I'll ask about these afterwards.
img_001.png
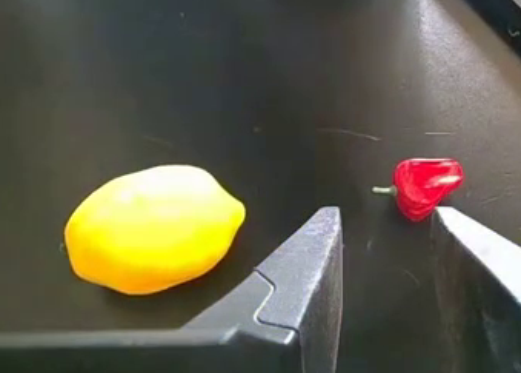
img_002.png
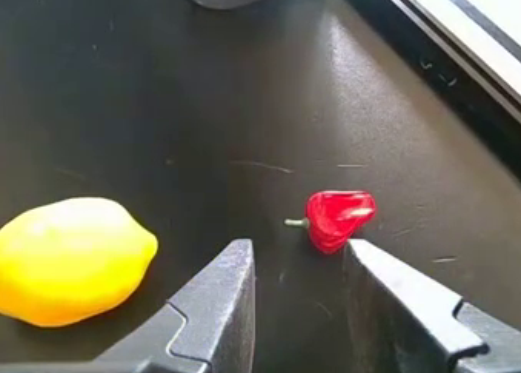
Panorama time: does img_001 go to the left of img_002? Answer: yes
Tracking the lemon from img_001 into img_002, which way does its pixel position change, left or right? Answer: left
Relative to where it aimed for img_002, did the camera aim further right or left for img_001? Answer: left
